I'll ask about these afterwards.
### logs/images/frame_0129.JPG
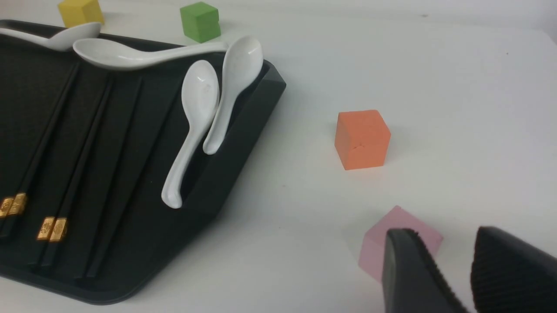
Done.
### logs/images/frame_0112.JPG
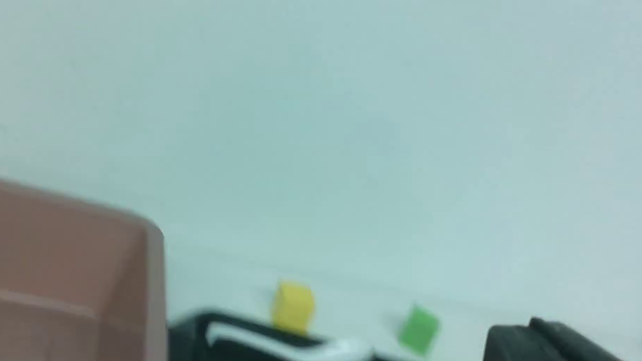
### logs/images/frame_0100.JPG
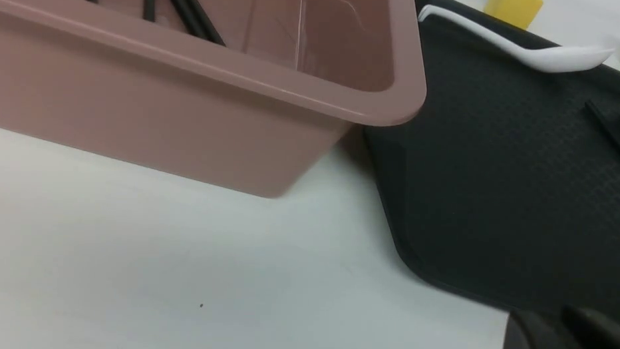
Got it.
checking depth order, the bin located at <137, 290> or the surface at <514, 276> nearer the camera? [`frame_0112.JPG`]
the bin located at <137, 290>
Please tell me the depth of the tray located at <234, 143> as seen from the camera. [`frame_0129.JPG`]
0.310 m
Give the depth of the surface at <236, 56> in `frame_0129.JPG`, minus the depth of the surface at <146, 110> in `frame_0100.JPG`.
0.158 m
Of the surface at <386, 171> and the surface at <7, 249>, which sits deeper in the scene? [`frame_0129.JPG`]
the surface at <386, 171>
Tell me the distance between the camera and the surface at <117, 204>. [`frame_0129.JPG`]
0.304 m
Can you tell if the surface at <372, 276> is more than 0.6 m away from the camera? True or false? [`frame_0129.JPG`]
false
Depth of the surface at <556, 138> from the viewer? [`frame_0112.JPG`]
0.762 m
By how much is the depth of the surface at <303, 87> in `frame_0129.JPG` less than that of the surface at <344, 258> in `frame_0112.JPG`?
0.337 m
